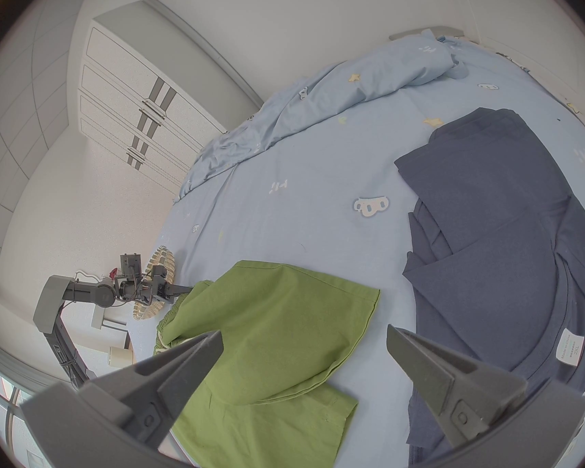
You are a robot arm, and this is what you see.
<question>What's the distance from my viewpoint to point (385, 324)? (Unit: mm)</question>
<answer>Roughly 155 mm</answer>
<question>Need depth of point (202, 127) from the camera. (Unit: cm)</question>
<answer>Roughly 116.2 cm</answer>
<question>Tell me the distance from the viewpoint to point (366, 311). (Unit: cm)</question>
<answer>Roughly 16.5 cm</answer>
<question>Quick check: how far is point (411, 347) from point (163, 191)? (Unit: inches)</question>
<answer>Roughly 108.6 in</answer>
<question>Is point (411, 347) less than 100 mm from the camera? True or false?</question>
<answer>True</answer>
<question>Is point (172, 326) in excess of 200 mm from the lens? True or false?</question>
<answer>True</answer>
